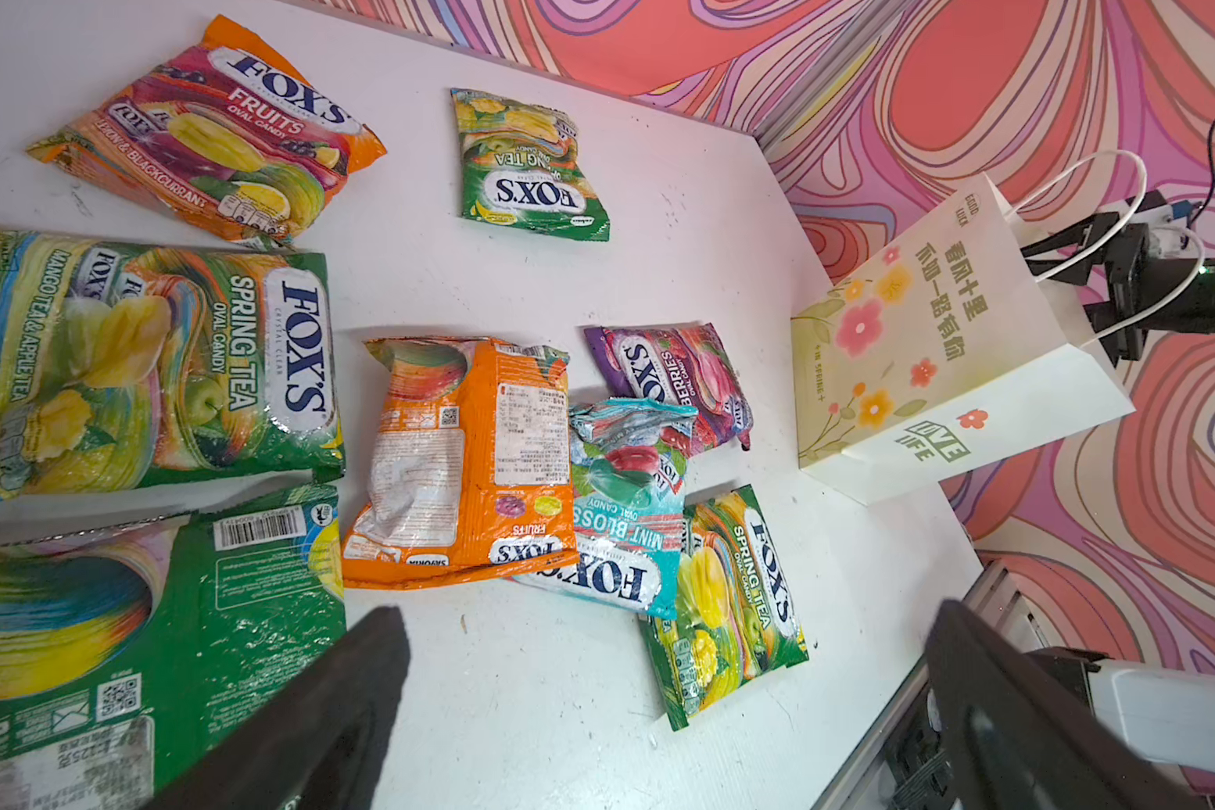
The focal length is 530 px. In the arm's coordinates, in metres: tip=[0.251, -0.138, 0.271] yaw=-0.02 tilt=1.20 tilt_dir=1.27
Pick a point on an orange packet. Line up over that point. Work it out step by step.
Orange packet: pixel (468, 513)
Where the gripper would land: (350, 727)
Error right in the picture ≈ 0.025 m
Error up in the picture ≈ 0.095 m
Picture right, in the arm's axes = (cos(yaw), sin(yaw)) = (cos(-0.02), sin(-0.02)) = (1.000, -0.020)
Picture up, in the arm's axes = (-sin(yaw), cos(yaw)) = (0.020, 1.000)
Move = error right × picture right + error up × picture up = 0.025 × (1.000, -0.020) + 0.095 × (0.020, 1.000) = (0.027, 0.095) m
New position = tip + move = (0.251, -0.138) + (0.027, 0.095) = (0.278, -0.043) m
Length of the move = √(0.027² + 0.095²) = 0.099 m
Lined up before the move (within 0.02 m)? 0.099 ≥ 0.02, so no
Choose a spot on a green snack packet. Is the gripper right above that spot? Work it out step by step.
Green snack packet: pixel (525, 187)
Where the gripper would land: (350, 727)
Error right in the picture ≈ 0.019 m
Error up in the picture ≈ 0.371 m
Picture right, in the arm's axes = (cos(yaw), sin(yaw)) = (cos(-0.02), sin(-0.02)) = (1.000, -0.020)
Picture up, in the arm's axes = (-sin(yaw), cos(yaw)) = (0.020, 1.000)
Move = error right × picture right + error up × picture up = 0.019 × (1.000, -0.020) + 0.371 × (0.020, 1.000) = (0.026, 0.371) m
New position = tip + move = (0.251, -0.138) + (0.026, 0.371) = (0.277, 0.233) m
Length of the move = √(0.026² + 0.371²) = 0.372 m
Lined up (within 0.02 m)? 0.372 ≥ 0.02, so no
